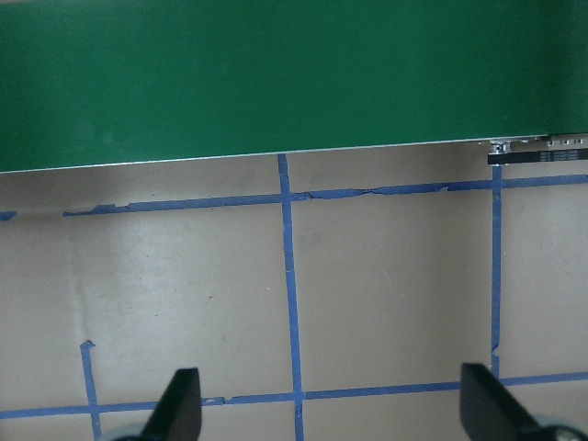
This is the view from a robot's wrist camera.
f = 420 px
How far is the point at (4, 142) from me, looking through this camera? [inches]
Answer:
15.4 inches
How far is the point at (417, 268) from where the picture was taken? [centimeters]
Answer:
49.0 centimeters
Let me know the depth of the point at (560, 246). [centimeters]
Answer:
49.0 centimeters
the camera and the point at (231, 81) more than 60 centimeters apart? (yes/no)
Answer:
no
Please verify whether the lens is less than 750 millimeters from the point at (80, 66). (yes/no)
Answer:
yes
